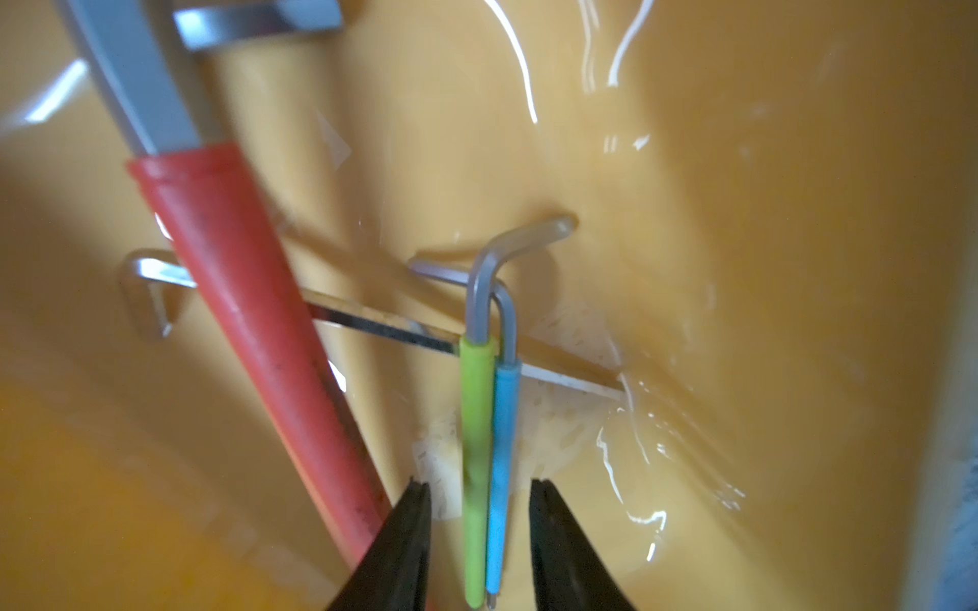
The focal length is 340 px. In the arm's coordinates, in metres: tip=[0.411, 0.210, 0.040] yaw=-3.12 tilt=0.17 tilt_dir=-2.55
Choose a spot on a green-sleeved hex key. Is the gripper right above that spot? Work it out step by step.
Green-sleeved hex key: at (476, 449)
Going straight down, the gripper lands at: (481, 478)
Offset right in the picture ≈ -0.002 m
Offset up in the picture ≈ 0.012 m
Picture right, in the arm's axes = (cos(yaw), sin(yaw)) = (cos(-3.12), sin(-3.12)) = (-1.000, -0.022)
Picture up, in the arm's axes = (-sin(yaw), cos(yaw)) = (0.022, -1.000)
Move = offset right · picture right + offset up · picture up = -0.002 · (-1.000, -0.022) + 0.012 · (0.022, -1.000) = (0.002, -0.012) m
Target = tip + move = (0.411, 0.210) + (0.002, -0.012) = (0.413, 0.198) m
Length of the move = √(0.002² + (-0.012)²) = 0.012 m
Lined up (within 0.02 m)? 0.012 < 0.02, so yes
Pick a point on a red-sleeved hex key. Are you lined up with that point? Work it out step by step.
Red-sleeved hex key: at (253, 329)
Going straight down, the gripper lands at: (481, 478)
Offset right in the picture ≈ -0.043 m
Offset up in the picture ≈ 0.057 m
Picture right, in the arm's axes = (cos(yaw), sin(yaw)) = (cos(-3.12), sin(-3.12)) = (-1.000, -0.022)
Picture up, in the arm's axes = (-sin(yaw), cos(yaw)) = (0.022, -1.000)
Move = offset right · picture right + offset up · picture up = -0.043 · (-1.000, -0.022) + 0.057 · (0.022, -1.000) = (0.044, -0.056) m
Target = tip + move = (0.411, 0.210) + (0.044, -0.056) = (0.455, 0.154) m
Length of the move = √(0.044² + (-0.056)²) = 0.071 m
Lined up (within 0.02 m)? 0.071 ≥ 0.02, so no
